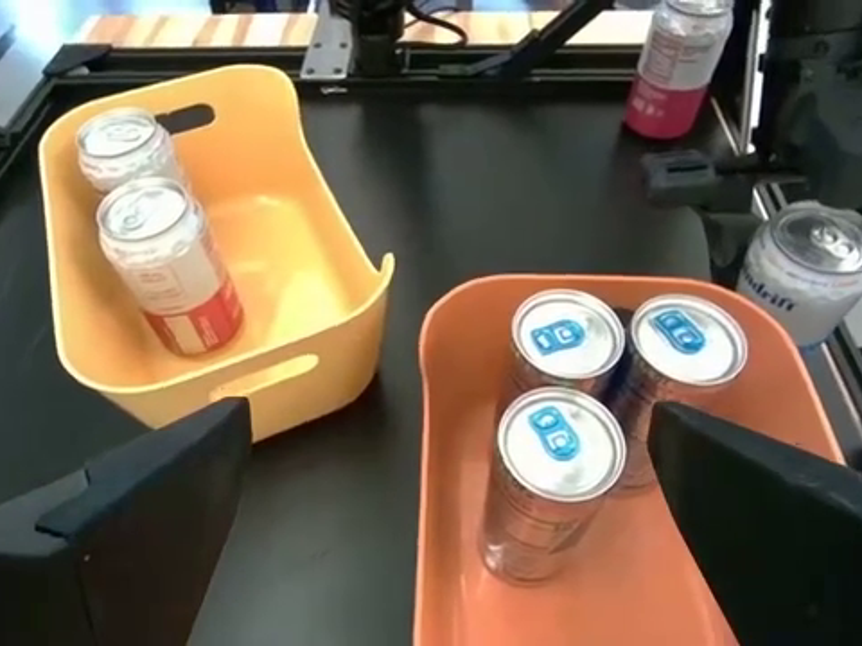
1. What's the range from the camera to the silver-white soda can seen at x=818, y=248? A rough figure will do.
34cm
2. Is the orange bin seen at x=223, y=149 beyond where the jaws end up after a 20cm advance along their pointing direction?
yep
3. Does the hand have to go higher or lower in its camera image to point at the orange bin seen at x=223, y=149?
up
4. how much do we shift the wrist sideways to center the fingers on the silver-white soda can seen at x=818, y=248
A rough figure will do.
23cm to the right
